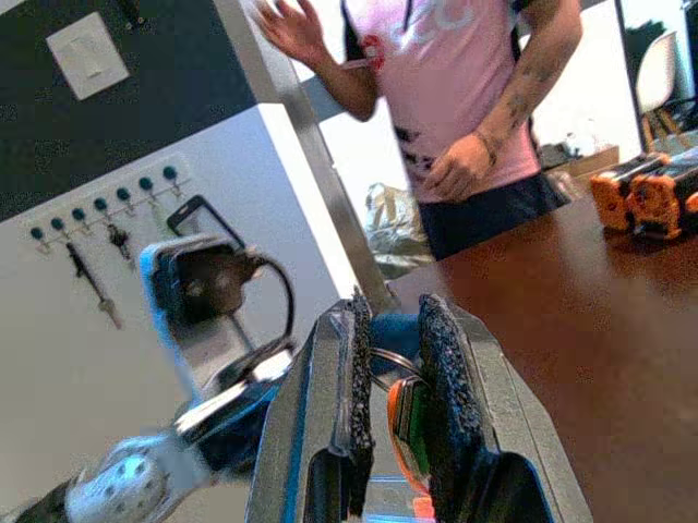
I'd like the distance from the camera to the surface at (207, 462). Approximately 19.8 cm.
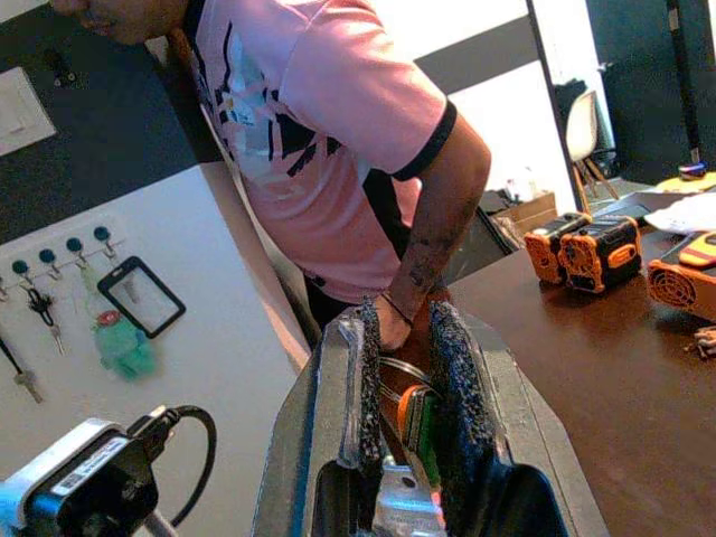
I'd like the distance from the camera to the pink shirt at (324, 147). Approximately 62.5 cm.
